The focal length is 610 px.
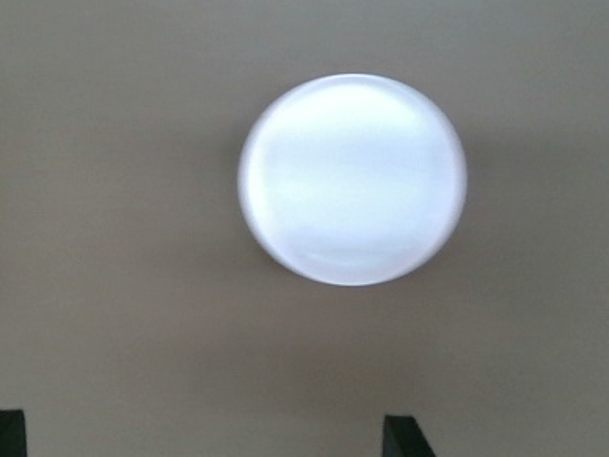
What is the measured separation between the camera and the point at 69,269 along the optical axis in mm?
589

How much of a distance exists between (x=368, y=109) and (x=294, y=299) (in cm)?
19.0

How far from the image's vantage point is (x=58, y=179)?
0.563 m

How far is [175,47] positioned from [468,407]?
430 millimetres

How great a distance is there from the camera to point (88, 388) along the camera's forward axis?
2.054 ft

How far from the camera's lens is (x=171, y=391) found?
61.9 cm

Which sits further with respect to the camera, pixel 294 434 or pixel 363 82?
pixel 294 434

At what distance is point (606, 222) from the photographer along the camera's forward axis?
538 millimetres

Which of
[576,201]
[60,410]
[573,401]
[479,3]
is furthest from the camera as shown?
[60,410]

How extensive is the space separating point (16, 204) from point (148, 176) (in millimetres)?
141

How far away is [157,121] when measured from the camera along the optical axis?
540 mm

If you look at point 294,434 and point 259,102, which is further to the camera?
point 294,434

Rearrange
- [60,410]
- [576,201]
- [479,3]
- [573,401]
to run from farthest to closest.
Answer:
[60,410] → [573,401] → [576,201] → [479,3]

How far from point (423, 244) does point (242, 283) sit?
0.560 feet

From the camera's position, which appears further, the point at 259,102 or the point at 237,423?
the point at 237,423

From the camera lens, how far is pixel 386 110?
1.698ft

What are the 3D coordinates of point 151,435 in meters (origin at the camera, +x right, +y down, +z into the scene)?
(-0.162, 0.219, 0.636)

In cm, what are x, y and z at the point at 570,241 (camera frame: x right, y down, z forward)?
(22.8, 1.0, 54.5)

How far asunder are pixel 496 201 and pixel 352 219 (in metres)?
0.124

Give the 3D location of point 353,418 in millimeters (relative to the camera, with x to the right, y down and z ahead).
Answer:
(47, 186, 610)

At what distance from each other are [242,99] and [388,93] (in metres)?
0.126

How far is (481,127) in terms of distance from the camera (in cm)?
52.3

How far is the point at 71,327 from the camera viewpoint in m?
0.607
